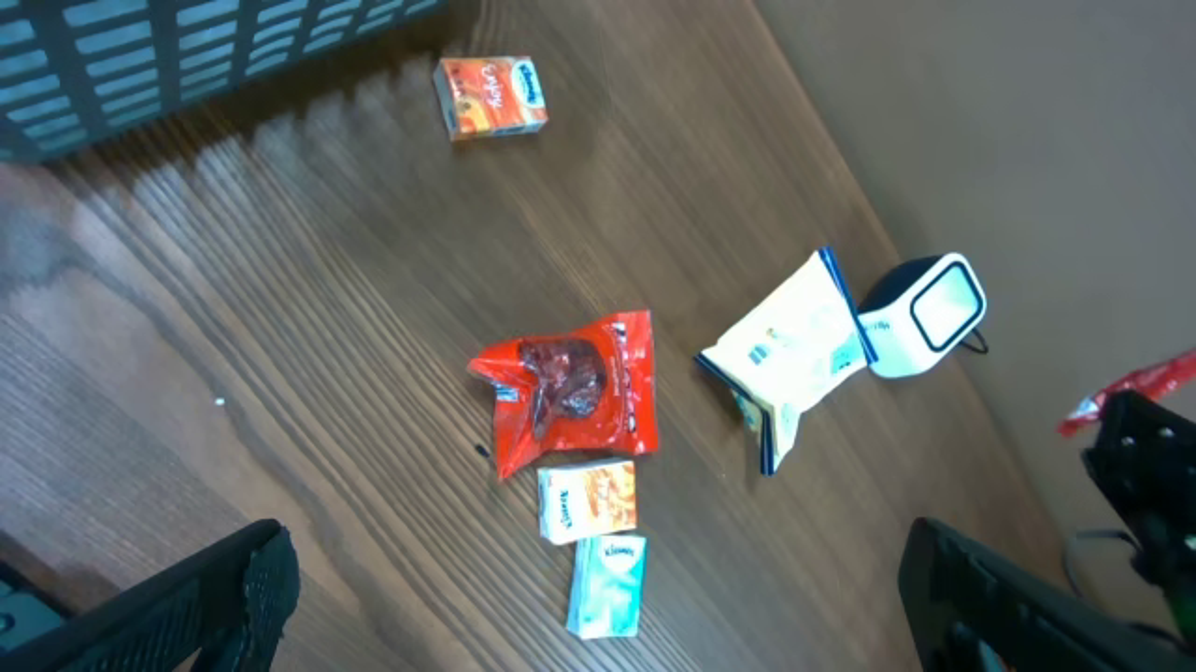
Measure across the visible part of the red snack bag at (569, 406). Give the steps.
Real size ~ 8.5 cm
Opposite edges: (558, 337), (577, 449)
Size in pixels = sqrt((577 - 558)**2 + (449 - 337)**2) = 114 px
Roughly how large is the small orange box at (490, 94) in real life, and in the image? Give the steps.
Real size ~ 7.5 cm
Opposite edges: (439, 100), (540, 90)
Size in pixels = sqrt((540 - 439)**2 + (100 - 90)**2) = 101 px
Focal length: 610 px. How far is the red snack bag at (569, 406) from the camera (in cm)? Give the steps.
Depth = focal length * real size / size in pixels = 610 * 8.5 / 114 = 45.5 cm
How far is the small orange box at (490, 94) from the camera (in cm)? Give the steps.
Depth = focal length * real size / size in pixels = 610 * 7.5 / 101 = 45.3 cm
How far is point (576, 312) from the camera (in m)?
0.49
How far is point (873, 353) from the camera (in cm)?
65.5
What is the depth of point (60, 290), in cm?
32.4
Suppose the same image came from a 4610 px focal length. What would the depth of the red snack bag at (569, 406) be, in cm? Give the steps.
Depth = focal length * real size / size in pixels = 4610 * 8.5 / 114 = 343.7 cm
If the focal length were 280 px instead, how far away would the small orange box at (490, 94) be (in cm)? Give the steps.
Depth = focal length * real size / size in pixels = 280 * 7.5 / 101 = 20.8 cm
